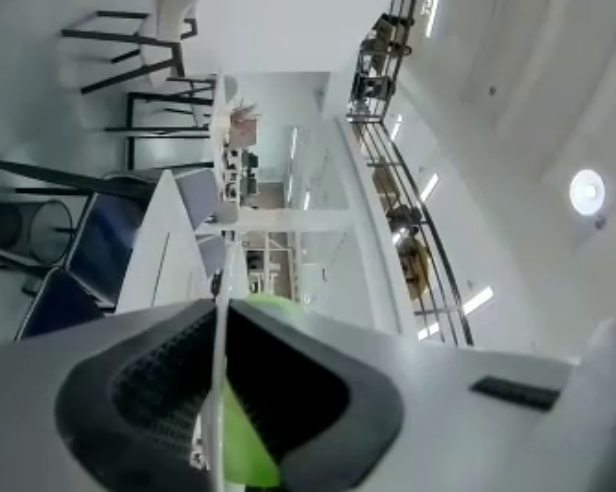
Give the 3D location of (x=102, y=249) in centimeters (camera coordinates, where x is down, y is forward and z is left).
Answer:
(5.2, 82.4, 70.8)

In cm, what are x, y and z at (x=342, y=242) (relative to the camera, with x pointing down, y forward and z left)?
(-5.1, 451.6, -52.7)

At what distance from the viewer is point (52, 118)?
2.791 ft

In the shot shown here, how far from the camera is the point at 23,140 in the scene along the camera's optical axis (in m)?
0.700

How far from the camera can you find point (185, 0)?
85.9 centimetres

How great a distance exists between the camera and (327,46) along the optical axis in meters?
2.687

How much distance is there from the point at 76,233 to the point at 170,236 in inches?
12.81

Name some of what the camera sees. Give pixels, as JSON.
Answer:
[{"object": "cabbage", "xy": [246, 441]}]

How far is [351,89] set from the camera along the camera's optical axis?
15.261 ft

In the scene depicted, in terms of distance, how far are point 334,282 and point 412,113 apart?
3.923m

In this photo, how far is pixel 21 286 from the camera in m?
0.814

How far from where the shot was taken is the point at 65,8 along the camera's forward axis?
0.691 m

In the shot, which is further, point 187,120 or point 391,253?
point 391,253

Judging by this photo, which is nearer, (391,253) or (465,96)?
(391,253)

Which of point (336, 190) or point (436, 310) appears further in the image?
point (336, 190)

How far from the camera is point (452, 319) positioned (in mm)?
3844

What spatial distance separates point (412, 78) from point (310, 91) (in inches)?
98.46

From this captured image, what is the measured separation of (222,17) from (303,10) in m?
0.851
